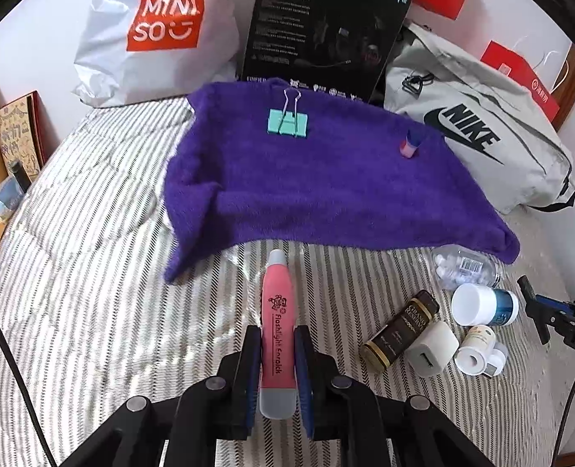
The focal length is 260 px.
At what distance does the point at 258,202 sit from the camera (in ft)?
0.517

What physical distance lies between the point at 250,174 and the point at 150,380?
0.573 feet

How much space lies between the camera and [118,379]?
4.17 inches

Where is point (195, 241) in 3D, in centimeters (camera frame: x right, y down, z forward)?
(-5.1, 0.4, 13.7)

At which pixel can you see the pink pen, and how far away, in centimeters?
[276,312], 12.0 centimeters

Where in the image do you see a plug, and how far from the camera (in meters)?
[433, 350], 0.134 meters

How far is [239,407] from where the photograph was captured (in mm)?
60

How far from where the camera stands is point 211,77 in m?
0.305

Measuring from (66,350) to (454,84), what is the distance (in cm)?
55.9

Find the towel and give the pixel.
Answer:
[322,194]

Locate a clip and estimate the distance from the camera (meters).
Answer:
(288,121), 0.264 meters

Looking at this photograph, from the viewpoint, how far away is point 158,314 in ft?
0.448

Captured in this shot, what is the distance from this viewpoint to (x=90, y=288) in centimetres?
13.4

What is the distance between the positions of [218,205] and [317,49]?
0.313 m

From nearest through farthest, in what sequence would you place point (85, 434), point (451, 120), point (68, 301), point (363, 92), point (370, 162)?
point (85, 434) → point (68, 301) → point (370, 162) → point (451, 120) → point (363, 92)

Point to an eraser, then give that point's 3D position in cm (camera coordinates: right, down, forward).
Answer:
(410,144), at (15.6, -11.9, 29.2)

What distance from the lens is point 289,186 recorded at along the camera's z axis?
21.9cm

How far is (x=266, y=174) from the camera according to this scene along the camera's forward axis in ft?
0.733

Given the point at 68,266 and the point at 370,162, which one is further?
the point at 370,162

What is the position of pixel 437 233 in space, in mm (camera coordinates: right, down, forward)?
(131, -4, 199)

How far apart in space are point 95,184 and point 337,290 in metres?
0.230

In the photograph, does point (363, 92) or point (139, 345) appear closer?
point (139, 345)
